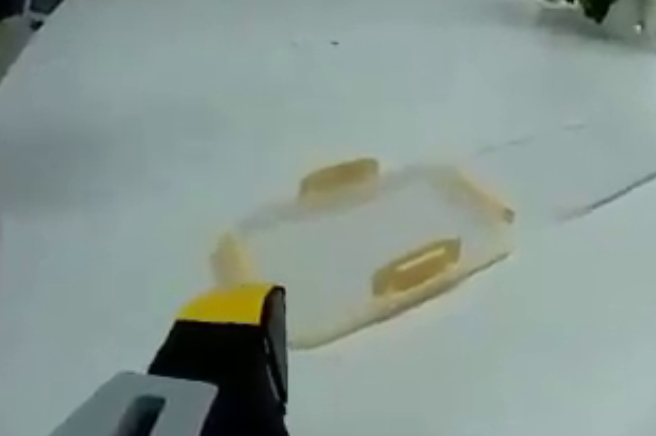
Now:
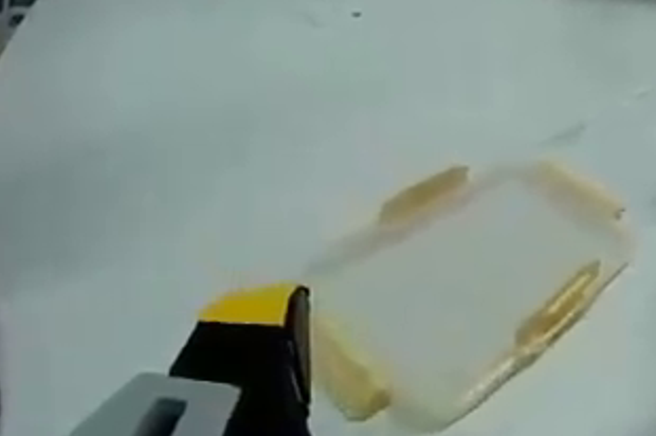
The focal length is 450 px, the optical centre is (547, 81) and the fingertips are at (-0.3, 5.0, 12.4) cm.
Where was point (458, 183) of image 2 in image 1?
[368, 174]
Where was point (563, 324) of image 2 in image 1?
[426, 291]
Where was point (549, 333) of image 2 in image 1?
[408, 292]
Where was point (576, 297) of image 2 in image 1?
[433, 266]
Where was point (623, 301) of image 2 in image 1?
[488, 284]
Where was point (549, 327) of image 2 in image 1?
[406, 286]
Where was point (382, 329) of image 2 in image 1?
[281, 272]
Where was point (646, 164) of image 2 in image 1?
[559, 180]
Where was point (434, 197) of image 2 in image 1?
[347, 183]
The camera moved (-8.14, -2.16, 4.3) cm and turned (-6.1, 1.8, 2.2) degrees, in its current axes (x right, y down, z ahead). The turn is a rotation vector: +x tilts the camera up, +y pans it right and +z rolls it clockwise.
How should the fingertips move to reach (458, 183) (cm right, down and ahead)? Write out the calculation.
Match in image 1: (368, 174)
Lens distortion: too large to triangulate
Depth ≈ 25.9 cm
Right of the camera ≈ -5.3 cm
Down from the camera ≈ 6.0 cm
Offset = (right, down, depth) − fingertips = (-5.3, 6.0, 25.9) − (-0.3, 5.0, 12.4) = (-5.0, 1.0, 13.5) cm
Would closing now pinch that exact spot? no
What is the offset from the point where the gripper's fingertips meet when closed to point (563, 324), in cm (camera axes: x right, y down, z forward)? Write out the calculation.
Match in image 1: (426, 291)
Lens distortion: too large to triangulate
Depth ≈ 19.4 cm
Right of the camera ≈ 0.8 cm
Down from the camera ≈ 11.7 cm
Offset = (right, down, depth) − fingertips = (0.8, 11.7, 19.4) − (-0.3, 5.0, 12.4) = (1.1, 6.7, 7.0) cm
Would closing now pinch that exact spot? no
